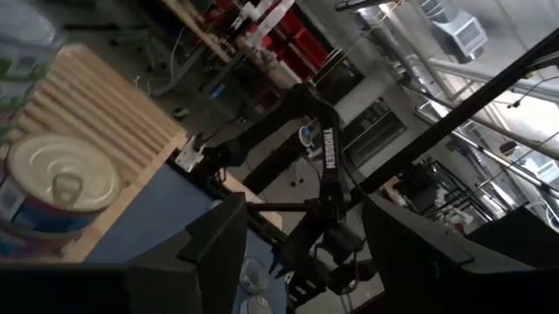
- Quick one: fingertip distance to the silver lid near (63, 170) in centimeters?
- 22.7 centimeters
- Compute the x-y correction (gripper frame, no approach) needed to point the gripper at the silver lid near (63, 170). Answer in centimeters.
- left 19.1 centimeters, then down 3.2 centimeters
